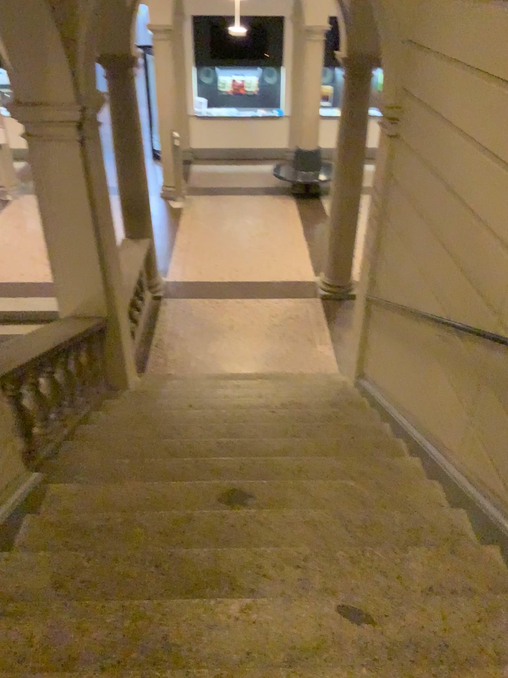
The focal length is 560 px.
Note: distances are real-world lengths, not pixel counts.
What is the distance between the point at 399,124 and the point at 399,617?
3226mm

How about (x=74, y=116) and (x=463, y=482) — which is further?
(x=74, y=116)

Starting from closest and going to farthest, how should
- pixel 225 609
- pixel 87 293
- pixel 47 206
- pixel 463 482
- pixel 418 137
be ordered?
pixel 225 609
pixel 463 482
pixel 418 137
pixel 47 206
pixel 87 293

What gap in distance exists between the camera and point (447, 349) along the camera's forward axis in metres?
3.12

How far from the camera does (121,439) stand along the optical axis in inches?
157

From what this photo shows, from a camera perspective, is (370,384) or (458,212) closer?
(458,212)

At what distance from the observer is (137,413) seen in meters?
4.59

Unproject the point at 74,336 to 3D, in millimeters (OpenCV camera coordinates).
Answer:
(-1275, 33, 4016)

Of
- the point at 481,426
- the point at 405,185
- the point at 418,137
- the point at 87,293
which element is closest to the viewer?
the point at 481,426

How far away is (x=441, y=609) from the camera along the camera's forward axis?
83.1 inches

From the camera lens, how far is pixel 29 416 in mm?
3326

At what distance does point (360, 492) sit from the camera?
3076 mm

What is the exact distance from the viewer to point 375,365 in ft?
15.5

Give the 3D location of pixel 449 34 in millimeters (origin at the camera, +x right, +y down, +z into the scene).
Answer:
(1068, -1610, 3053)

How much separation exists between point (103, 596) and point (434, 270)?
2.43 meters

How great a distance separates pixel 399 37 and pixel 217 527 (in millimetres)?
3470

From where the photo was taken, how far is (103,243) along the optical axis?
4.66 meters

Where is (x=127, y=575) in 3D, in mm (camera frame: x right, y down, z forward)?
(-516, 995, 2307)

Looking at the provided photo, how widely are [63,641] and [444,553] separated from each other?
5.24 ft

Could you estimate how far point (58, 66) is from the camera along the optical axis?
3.79 metres

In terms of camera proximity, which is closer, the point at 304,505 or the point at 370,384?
the point at 304,505

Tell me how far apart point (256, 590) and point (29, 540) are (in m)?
1.12

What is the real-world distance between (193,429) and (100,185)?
2.08 meters
